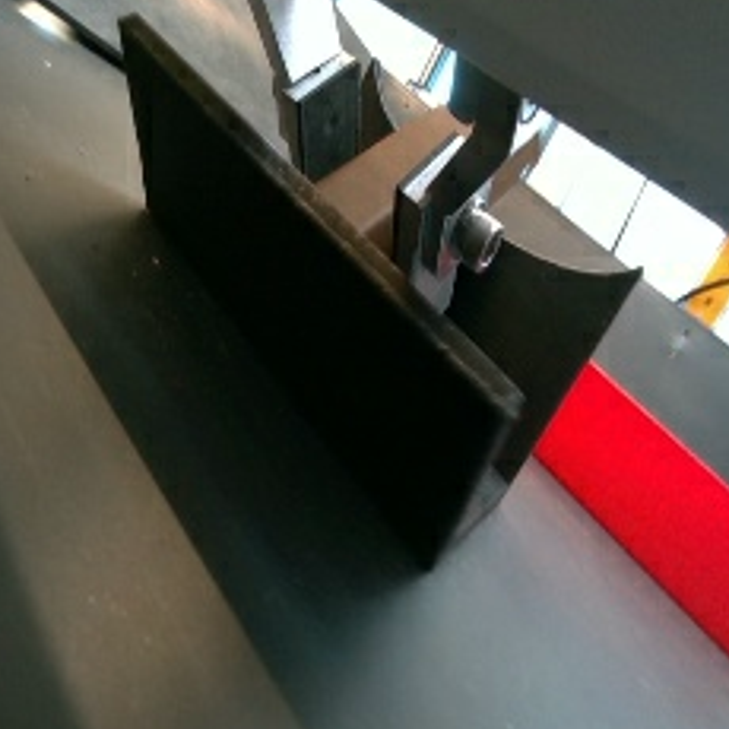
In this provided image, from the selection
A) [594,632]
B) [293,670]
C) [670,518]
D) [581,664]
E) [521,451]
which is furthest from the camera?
[670,518]

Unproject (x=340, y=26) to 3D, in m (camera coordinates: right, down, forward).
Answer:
(-0.028, -0.299, 0.576)

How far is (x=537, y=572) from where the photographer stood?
0.156 m

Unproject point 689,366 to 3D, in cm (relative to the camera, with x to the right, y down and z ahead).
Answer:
(33.8, 0.1, 52.3)

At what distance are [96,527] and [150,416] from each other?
2.4 centimetres

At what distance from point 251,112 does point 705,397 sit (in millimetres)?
489

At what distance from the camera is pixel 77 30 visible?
0.267m

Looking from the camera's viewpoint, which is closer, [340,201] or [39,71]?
[340,201]

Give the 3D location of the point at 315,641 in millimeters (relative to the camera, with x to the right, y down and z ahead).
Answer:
(-7, 31, 73)

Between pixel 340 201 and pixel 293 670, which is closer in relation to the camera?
pixel 293 670

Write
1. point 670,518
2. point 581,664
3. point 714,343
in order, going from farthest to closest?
point 714,343 > point 670,518 > point 581,664

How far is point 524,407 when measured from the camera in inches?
6.73

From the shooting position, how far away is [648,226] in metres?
2.010

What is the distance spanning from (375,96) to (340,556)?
15.2 centimetres

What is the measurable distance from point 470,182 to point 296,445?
0.057 meters

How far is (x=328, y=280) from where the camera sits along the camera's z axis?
0.098 meters

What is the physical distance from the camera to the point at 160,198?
0.459 feet

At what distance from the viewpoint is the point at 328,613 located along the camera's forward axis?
79 millimetres

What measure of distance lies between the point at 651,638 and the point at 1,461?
20.6 centimetres

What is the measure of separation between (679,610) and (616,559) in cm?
4.2

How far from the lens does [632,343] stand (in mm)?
542

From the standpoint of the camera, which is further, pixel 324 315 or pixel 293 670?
pixel 324 315

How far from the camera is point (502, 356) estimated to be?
174 mm
